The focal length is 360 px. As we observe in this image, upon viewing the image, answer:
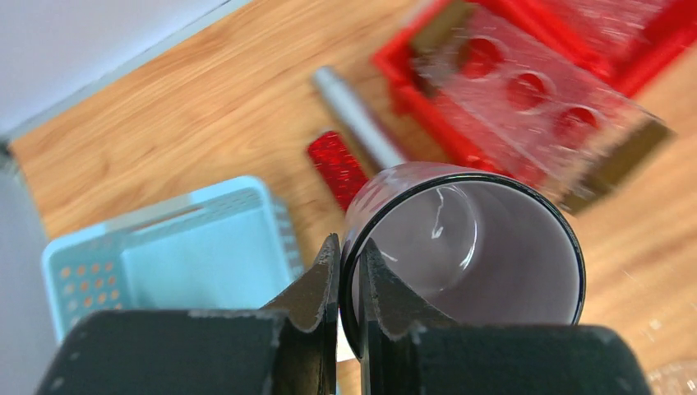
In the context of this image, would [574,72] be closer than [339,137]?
Yes

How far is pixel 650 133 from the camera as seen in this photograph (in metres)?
0.232

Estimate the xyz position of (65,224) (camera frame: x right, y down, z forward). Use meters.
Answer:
(-0.330, 0.027, 0.400)

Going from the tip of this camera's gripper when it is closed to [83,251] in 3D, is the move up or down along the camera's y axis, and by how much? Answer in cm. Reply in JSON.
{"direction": "down", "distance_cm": 3.0}

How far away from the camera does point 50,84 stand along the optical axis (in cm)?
39.4

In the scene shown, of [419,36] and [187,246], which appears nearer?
[419,36]

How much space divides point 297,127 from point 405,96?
0.135m

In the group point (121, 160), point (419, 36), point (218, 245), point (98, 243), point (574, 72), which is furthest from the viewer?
point (121, 160)

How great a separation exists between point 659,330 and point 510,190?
0.327 meters

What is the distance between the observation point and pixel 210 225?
378 millimetres

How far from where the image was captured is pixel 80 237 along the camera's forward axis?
0.306 m

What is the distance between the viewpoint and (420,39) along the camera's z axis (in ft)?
0.955

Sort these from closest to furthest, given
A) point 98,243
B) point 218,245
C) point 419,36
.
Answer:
point 419,36, point 98,243, point 218,245

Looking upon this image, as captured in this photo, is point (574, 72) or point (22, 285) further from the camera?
point (22, 285)

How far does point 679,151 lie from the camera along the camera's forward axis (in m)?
0.338

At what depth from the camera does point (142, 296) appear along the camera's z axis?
38.1 cm

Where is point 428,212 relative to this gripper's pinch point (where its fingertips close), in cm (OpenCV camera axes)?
(3.9, -1.1, 3.4)

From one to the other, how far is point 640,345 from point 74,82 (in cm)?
65.5

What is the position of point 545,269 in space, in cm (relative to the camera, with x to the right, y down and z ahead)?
(7.6, 2.8, 14.1)

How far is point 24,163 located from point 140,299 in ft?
0.724

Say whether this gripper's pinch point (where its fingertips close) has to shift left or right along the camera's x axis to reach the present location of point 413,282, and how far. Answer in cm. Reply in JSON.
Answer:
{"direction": "right", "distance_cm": 3.2}

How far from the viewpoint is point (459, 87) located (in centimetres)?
28.4

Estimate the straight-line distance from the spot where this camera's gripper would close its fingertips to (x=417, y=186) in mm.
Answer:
46

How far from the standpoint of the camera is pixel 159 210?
11.79 inches

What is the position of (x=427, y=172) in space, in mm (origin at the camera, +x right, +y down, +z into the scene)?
(27, -11, 134)

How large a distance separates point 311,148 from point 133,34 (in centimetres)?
24.9

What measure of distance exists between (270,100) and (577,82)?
0.940 ft
